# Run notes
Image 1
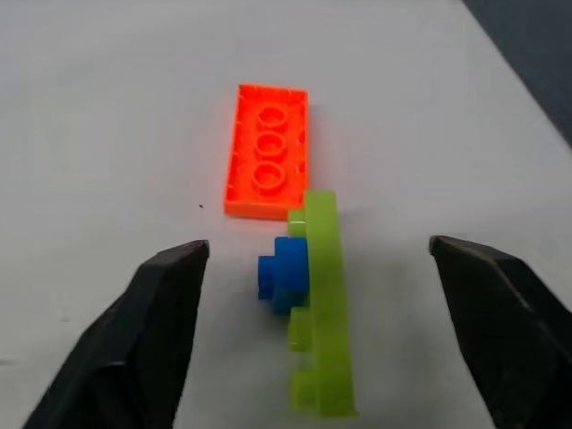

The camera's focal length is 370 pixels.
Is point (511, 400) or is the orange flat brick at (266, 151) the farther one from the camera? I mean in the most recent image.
The orange flat brick at (266, 151)

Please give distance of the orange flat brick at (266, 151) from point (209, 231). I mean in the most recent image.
About 40 millimeters

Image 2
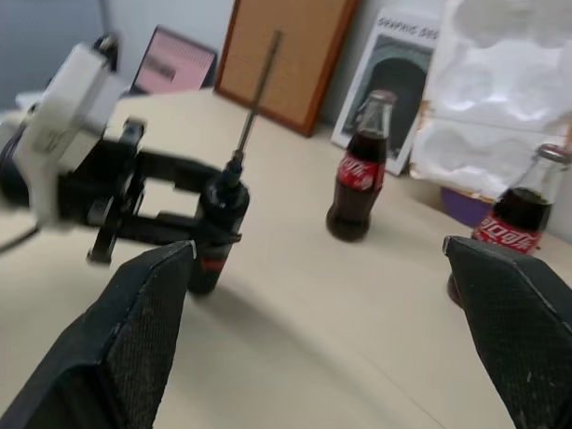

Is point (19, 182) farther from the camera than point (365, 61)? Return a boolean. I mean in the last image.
False

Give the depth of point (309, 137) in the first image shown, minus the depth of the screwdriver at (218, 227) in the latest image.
-59 millimeters

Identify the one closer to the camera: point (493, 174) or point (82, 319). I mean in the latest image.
Point (82, 319)

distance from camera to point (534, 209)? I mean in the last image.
About 334 millimeters

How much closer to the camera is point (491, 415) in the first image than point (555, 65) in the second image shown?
351 millimeters

